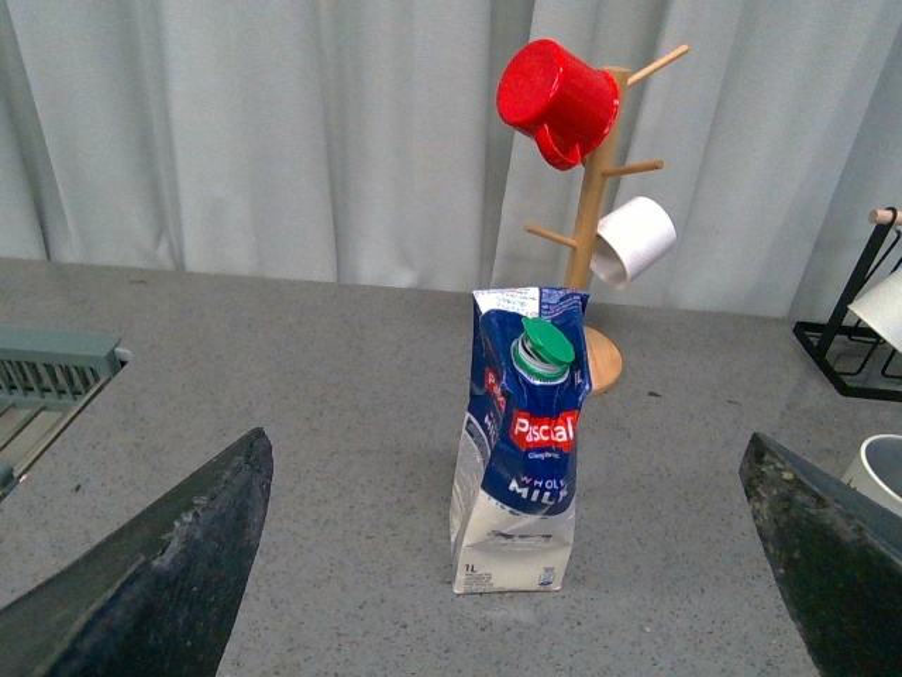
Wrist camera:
[request] teleop here, will the red cup located at (x=558, y=99) fit between the pads at 23 centimeters open?
[reply] yes
[request] Give me the range from the camera to the red cup located at (x=558, y=99). (in cm) No need to be exact. Leave out the unit.
[reply] 41
